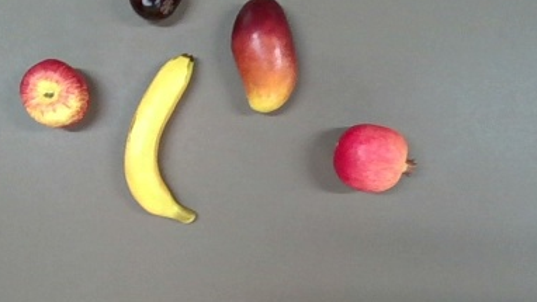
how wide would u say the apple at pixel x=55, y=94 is 7.3 centimeters.
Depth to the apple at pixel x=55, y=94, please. 58.5 centimeters.
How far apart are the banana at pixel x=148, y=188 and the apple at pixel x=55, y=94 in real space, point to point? 14.3 centimeters.
